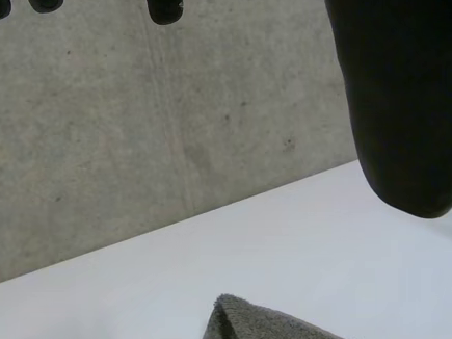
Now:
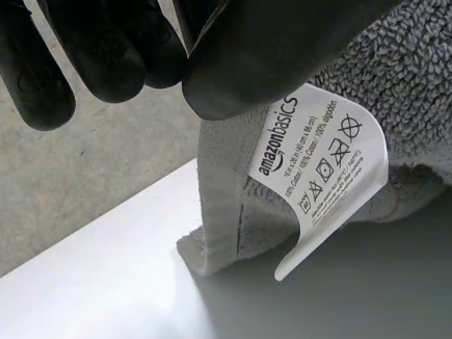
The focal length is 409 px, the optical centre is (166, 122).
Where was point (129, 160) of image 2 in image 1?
[101, 215]
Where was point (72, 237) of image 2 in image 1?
[28, 277]
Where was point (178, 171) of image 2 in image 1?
[146, 235]
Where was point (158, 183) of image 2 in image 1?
[123, 244]
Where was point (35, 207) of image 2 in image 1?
[1, 241]
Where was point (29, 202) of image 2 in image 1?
out of view
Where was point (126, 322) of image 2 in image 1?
out of view
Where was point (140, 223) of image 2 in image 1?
[88, 290]
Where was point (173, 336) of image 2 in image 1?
out of view
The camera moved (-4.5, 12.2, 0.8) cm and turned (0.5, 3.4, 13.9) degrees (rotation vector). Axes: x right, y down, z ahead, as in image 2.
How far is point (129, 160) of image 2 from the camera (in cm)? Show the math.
In image 1: (101, 215)
Lens distortion: small
Without the rotation = (101, 215) rotated by (-0.5, -3.4, -13.9) degrees = (101, 236)
Shift in y = 236 − 160 = 76 px
Pixels from centre = 236 − 122 = 114 px
Depth = (focal length × move down − pixels from centre × move ahead) ÷ shift = (409 × 12.2 − 114 × 0.8) ÷ 76 = (4989.8 − 91.2) ÷ 76 = 4898.6 ÷ 76 = 64.5 cm
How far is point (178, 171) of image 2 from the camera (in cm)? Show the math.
In image 1: (146, 235)
Lens distortion: small
Without the rotation = (146, 235) rotated by (-0.5, -3.4, -13.9) degrees = (150, 244)
Shift in y = 244 − 171 = 73 px
Pixels from centre = 244 − 122 = 122 px
Depth = (focal length × move down − pixels from centre × move ahead) ÷ shift = (409 × 12.2 − 122 × 0.8) ÷ 73 = (4989.8 − 97.6) ÷ 73 = 4892.2 ÷ 73 = 67.0 cm
